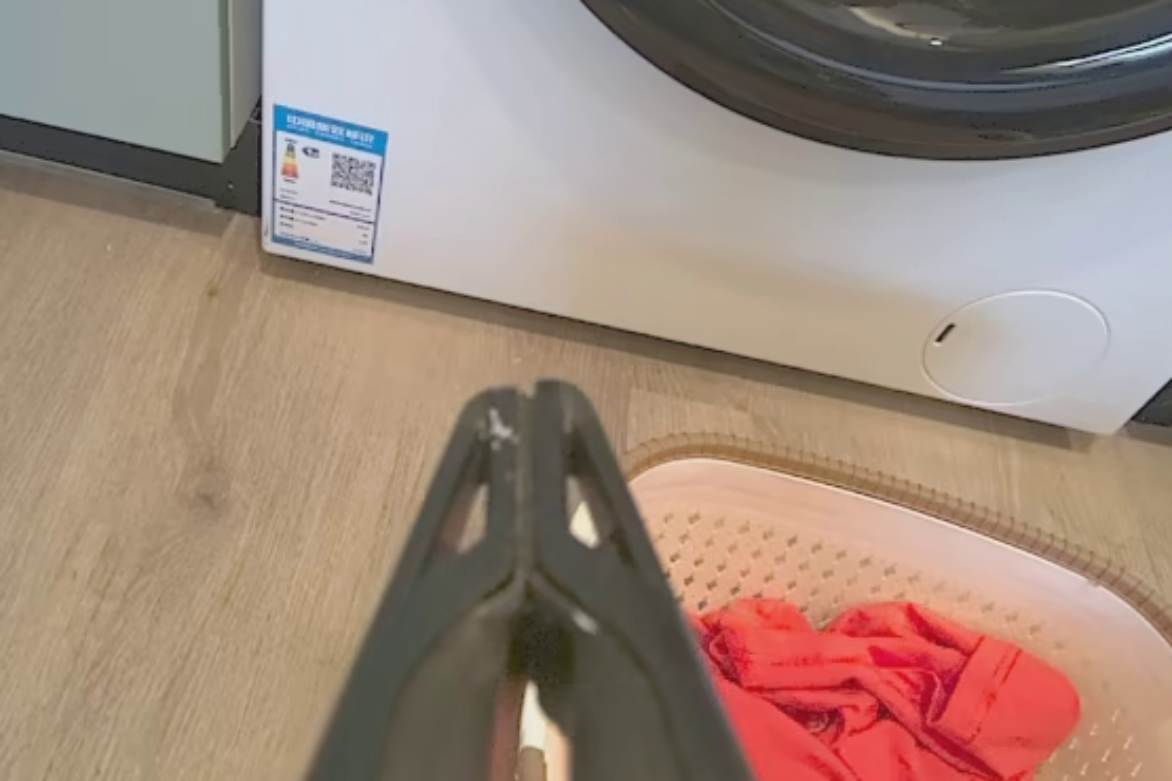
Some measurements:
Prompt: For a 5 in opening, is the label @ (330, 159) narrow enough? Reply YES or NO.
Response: YES

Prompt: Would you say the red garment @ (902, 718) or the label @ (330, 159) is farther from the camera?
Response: label

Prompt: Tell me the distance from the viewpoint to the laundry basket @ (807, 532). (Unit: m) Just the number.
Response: 0.501

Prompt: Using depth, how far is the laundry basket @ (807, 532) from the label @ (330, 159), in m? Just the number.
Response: 0.337

